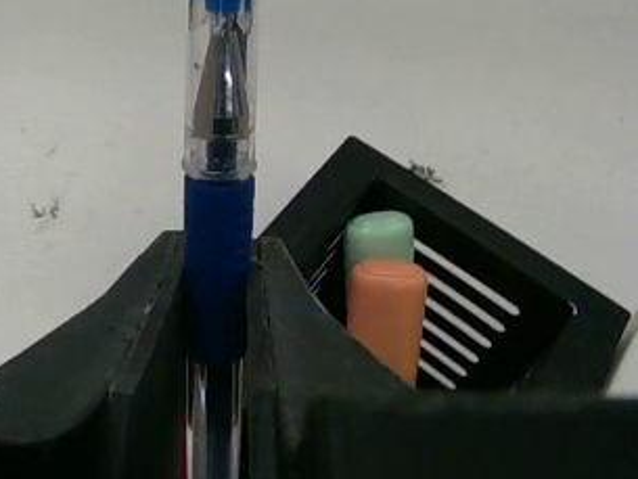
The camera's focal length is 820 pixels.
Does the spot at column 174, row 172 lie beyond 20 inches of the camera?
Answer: no
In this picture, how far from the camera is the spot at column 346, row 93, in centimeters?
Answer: About 47.0 centimeters.
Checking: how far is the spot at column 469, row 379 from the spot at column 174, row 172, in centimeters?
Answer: Around 18.3 centimeters, point to point.
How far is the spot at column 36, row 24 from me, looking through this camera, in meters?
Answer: Estimated at 0.450 meters.
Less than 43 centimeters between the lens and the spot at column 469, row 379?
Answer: yes
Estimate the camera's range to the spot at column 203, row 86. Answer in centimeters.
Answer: The spot at column 203, row 86 sits about 10.8 centimeters away.
